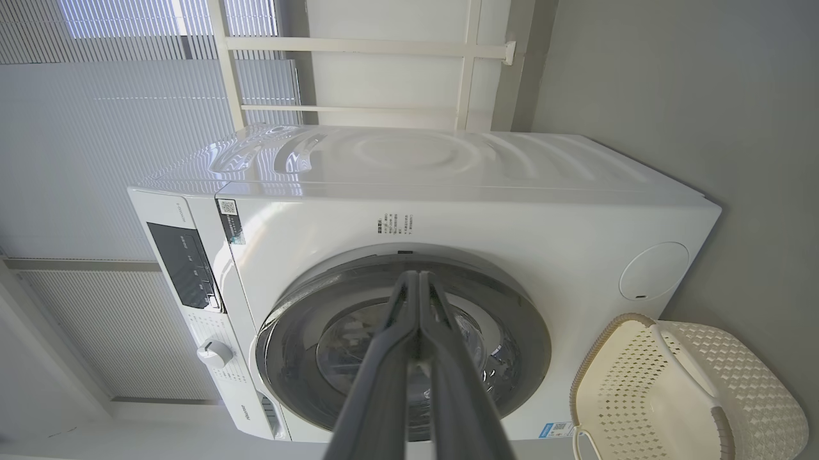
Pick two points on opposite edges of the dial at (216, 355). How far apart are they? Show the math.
Real span: about 5.1 cm
Opposite edges: (204, 342), (225, 364)
Span in pixels = sqrt((225 - 204)^2 + (364 - 342)^2) = 30 px
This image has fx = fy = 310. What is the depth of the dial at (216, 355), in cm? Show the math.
Depth = focal length * real span / span in pixels = 310 * 5.1 / 30 = 52.7 cm
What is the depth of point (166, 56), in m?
1.02
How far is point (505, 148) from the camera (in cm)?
59.4
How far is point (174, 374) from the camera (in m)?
1.74
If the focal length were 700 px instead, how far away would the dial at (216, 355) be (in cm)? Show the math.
Depth = focal length * real span / span in pixels = 700 * 5.1 / 30 = 119.0 cm
